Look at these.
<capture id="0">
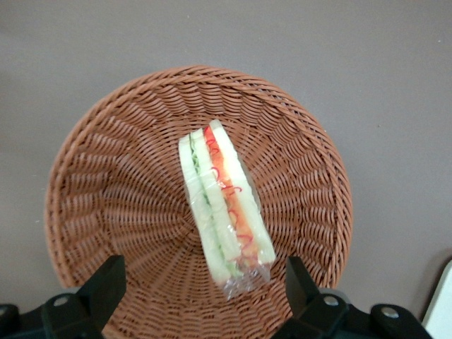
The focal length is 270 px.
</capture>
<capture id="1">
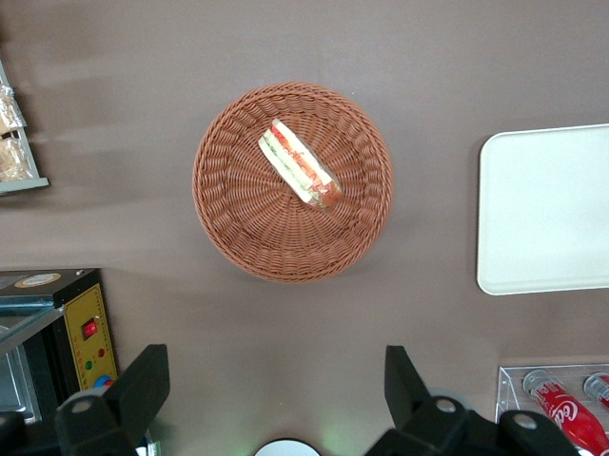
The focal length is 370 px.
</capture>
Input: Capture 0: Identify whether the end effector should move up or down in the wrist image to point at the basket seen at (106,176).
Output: In the wrist camera frame, the gripper points at the basket seen at (106,176) by going up.
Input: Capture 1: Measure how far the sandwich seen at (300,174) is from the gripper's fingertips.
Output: Straight-line range from the fingertips to the sandwich seen at (300,174): 335 millimetres.
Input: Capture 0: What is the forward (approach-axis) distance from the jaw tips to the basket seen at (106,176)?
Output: For the fingertips to be even with the basket seen at (106,176), the arm must advance 140 millimetres.
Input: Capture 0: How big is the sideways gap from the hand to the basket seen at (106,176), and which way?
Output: For the fingers to line up with the basket seen at (106,176), the hand should shift 119 millimetres to the left.
